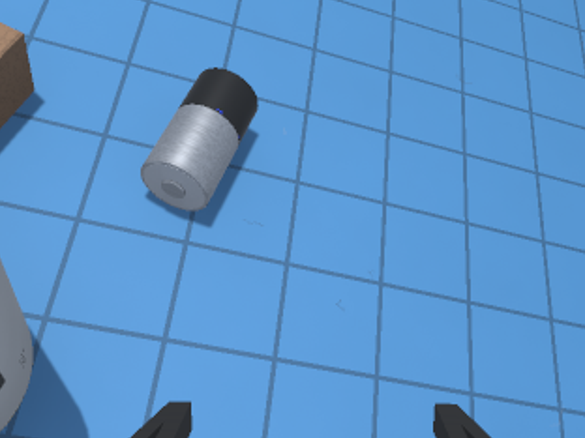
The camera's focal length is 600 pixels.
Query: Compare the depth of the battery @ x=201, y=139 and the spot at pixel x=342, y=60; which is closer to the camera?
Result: battery @ x=201, y=139
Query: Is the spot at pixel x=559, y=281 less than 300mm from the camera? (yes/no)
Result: Yes.
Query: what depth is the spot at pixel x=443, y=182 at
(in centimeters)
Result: 26.9
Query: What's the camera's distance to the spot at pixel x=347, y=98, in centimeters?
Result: 28.0
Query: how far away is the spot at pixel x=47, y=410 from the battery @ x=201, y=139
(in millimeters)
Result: 102
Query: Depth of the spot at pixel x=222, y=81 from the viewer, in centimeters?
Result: 23.2
